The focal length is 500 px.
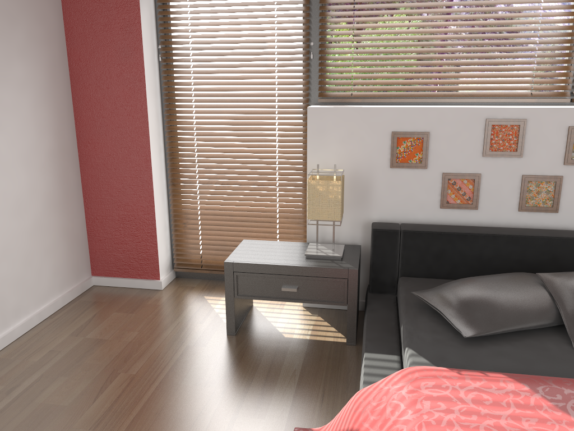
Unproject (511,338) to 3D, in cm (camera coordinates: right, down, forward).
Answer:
(92, 50, 203)

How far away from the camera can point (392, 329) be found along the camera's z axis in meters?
2.37

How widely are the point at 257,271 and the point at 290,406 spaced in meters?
0.72

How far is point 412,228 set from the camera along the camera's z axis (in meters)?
2.67

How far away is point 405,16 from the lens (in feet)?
9.31

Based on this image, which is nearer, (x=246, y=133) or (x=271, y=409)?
(x=271, y=409)

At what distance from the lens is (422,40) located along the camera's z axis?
2895 mm

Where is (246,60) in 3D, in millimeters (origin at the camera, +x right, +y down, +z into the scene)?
(-245, -946, 3035)

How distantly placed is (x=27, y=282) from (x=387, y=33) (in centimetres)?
247

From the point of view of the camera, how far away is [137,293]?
3.27 m

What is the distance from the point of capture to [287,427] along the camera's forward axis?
1978mm

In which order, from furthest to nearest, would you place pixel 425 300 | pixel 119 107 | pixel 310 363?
pixel 119 107
pixel 310 363
pixel 425 300

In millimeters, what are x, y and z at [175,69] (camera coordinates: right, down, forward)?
(-719, -938, 3194)

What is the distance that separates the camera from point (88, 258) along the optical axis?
3362mm

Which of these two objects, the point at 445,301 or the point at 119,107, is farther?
the point at 119,107

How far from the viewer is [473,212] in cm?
275

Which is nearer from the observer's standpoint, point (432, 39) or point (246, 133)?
point (432, 39)

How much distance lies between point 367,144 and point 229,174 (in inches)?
37.5

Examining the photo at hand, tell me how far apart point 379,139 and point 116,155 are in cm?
165

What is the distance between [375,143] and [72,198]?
1.92 m

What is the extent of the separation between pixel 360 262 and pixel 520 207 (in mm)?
913

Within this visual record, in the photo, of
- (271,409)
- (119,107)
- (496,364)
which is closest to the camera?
(496,364)

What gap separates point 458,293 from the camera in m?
2.18
